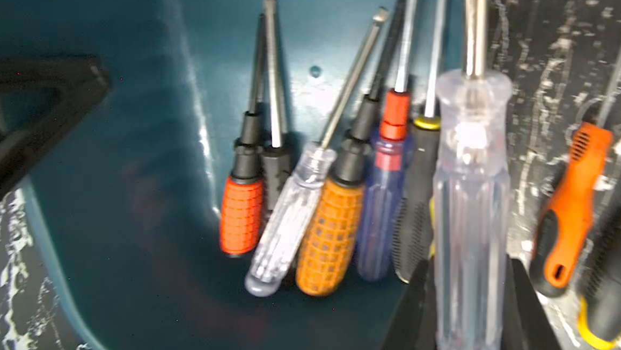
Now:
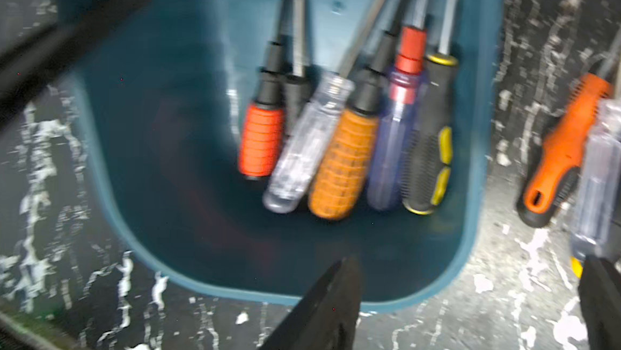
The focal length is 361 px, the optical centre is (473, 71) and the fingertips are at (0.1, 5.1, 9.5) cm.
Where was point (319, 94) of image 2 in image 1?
[300, 168]
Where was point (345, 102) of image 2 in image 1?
[327, 174]
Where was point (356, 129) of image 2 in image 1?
[341, 201]
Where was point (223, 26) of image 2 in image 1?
[196, 97]
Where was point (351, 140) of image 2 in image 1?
[336, 213]
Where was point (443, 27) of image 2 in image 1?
[427, 90]
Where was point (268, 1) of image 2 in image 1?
[242, 69]
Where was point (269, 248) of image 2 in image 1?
[257, 329]
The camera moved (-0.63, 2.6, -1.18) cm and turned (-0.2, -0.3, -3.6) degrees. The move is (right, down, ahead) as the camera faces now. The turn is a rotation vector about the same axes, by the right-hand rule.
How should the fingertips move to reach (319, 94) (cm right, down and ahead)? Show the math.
In image 1: (300, 168)
Lens distortion: small, but non-square pixels can throw off triangulation
Depth ~ 18.9 cm
Right of the camera = (x - centre x) * depth / focal length = (319 - 473) * 18.9 / 361 = -8.1 cm
Down from the camera = (y - centre y) * depth / focal length = (94 - 71) * 18.9 / 361 = 1.2 cm
From the fingertips = (right, down, depth) - fingertips = (-8.1, 1.2, 18.9) - (0.1, 5.1, 9.5) = (-8.2, -3.9, 9.4) cm
Would the fingertips close on that exact spot? no
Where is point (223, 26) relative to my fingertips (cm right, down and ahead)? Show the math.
In image 1: (196, 97)
Lens distortion: small, but non-square pixels can throw off triangulation
Depth ~ 19.8 cm
Right of the camera ~ -13.7 cm
Down from the camera ~ -2.3 cm
From the fingertips = (right, down, depth) - fingertips = (-13.7, -2.3, 19.8) - (0.1, 5.1, 9.5) = (-13.8, -7.4, 10.3) cm
Would the fingertips close on that exact spot? no
